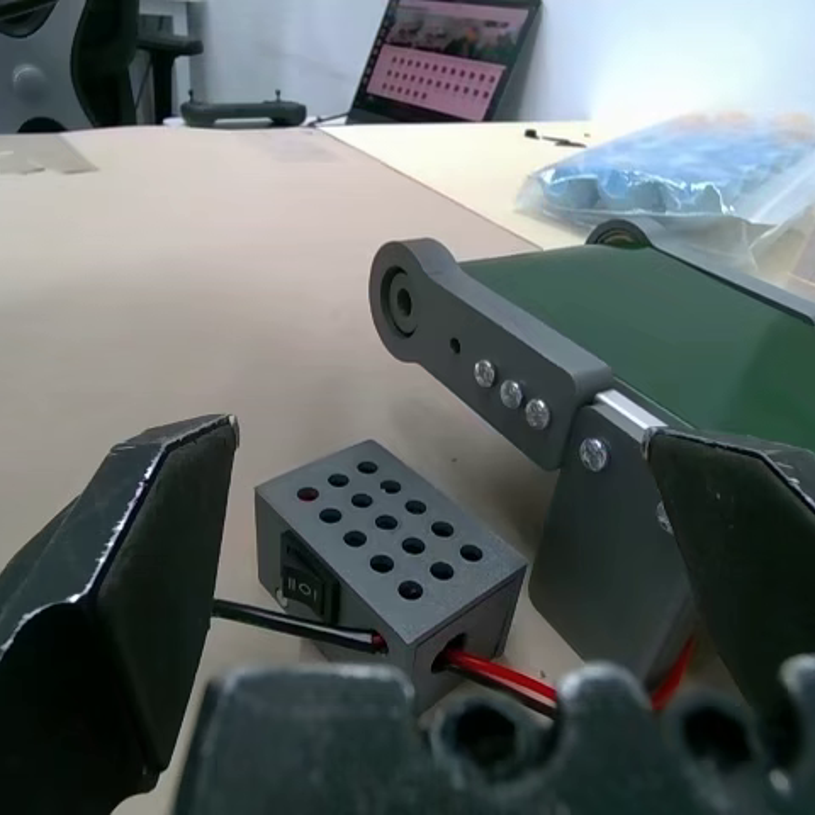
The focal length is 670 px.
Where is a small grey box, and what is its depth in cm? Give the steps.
Location: (364, 547)
Endpoints: (267, 483), (489, 657)
Size in the image = √((489 − 267)² + (657 − 483)²) = 282 px
Real size ≈ 7.1 cm
Distance from the camera = focal length × real size / size in the image = 670 × 7.1 / 282 = 16.9 cm
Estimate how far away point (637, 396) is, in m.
0.157
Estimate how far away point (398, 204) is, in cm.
49.7
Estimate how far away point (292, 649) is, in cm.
17.4
